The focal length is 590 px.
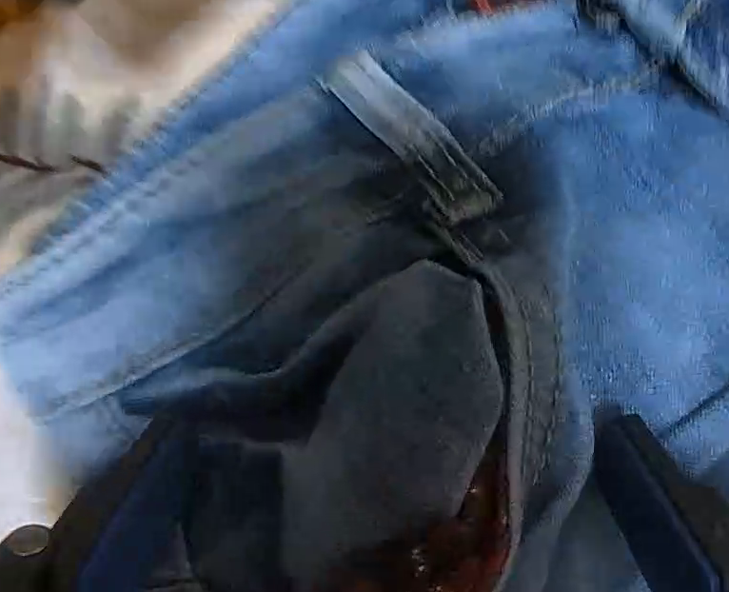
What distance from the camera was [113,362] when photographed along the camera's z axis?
11.4 centimetres

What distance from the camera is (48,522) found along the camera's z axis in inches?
4.31

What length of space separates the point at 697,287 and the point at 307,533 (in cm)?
8.6

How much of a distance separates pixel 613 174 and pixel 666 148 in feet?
0.06

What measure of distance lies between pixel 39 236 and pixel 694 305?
15.5 centimetres

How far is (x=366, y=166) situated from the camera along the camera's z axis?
115 mm

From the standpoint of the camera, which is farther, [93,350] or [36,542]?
[93,350]

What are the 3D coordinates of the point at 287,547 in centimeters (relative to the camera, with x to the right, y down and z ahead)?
(-1.4, 4.7, 10.1)

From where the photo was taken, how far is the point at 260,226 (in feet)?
0.38

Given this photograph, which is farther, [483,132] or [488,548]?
[483,132]

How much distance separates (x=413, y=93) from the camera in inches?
4.61

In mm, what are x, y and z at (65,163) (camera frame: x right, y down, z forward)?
(-84, -36, 146)

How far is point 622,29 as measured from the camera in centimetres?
12.7

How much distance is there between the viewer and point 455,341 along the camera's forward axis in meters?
0.10

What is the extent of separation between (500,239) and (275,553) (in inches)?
2.84

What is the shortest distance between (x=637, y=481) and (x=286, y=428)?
64 millimetres

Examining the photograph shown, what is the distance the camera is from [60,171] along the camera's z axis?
0.477ft

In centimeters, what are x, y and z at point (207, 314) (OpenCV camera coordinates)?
(-3.1, 0.4, 11.3)

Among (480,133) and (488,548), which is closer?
(488,548)

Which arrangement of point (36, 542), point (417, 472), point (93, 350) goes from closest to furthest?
point (36, 542)
point (417, 472)
point (93, 350)

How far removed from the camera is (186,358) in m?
0.11

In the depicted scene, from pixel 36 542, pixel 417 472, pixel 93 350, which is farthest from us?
pixel 93 350
